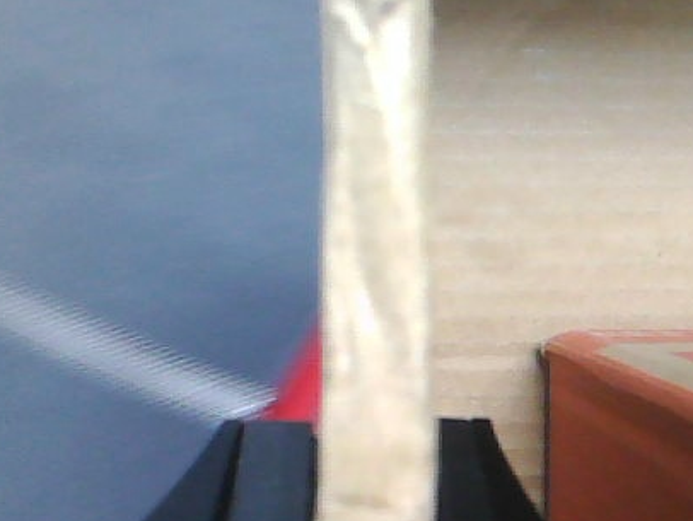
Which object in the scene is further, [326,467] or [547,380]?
[547,380]

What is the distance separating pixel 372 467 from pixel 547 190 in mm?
191

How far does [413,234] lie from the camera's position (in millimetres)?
85

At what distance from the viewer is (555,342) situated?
231 mm

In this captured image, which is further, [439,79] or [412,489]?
[439,79]

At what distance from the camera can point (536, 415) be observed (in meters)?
0.261

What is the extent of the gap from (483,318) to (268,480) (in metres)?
0.181

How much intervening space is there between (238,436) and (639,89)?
21.0cm

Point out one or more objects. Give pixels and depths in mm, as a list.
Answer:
- big box [617, 168]: 261 mm

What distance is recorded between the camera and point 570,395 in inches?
9.32

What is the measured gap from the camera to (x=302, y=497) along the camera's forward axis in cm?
9.2

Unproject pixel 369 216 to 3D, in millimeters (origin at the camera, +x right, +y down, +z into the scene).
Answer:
(2, -4, 85)

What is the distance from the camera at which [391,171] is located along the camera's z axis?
8.4 cm

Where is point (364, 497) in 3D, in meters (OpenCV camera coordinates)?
(0.002, 0.023, 0.083)

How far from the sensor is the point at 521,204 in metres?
0.260

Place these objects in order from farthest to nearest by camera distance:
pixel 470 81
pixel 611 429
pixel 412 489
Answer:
pixel 470 81 → pixel 611 429 → pixel 412 489

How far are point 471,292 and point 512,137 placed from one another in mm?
50

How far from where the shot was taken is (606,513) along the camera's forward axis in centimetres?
22.0
